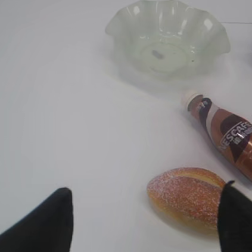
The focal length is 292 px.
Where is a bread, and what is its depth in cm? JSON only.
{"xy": [188, 196], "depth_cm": 31.5}
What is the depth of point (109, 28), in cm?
52.3
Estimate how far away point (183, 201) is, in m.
0.315
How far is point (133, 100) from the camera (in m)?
0.479
